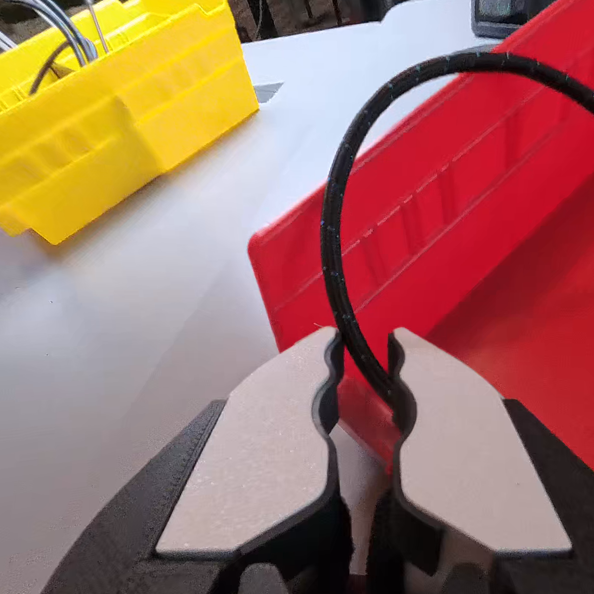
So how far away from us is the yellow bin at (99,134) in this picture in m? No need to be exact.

about 0.43m

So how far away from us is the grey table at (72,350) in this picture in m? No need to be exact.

about 0.32m

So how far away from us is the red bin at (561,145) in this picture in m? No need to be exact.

about 0.21m

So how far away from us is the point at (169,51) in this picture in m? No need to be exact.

about 0.43m

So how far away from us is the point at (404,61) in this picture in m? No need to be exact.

about 0.45m

